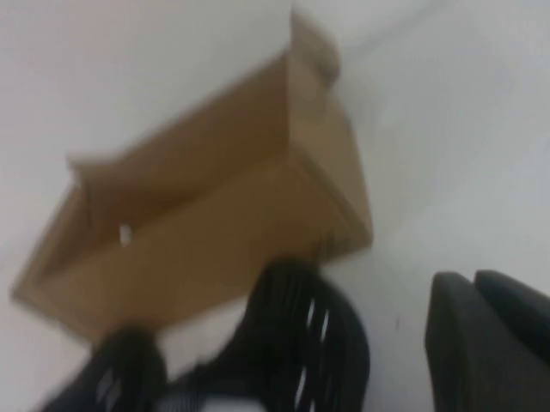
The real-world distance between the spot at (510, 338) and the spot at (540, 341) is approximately 8 mm.
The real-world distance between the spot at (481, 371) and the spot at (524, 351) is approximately 14 mm.
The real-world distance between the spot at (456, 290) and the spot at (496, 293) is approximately 7 mm.
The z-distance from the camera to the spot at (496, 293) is 100 mm.
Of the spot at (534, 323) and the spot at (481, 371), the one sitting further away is the spot at (534, 323).
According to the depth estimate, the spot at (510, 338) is 77 mm from the camera.
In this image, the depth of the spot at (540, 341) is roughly 81 mm.
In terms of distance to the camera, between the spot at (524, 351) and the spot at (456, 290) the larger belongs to the spot at (456, 290).
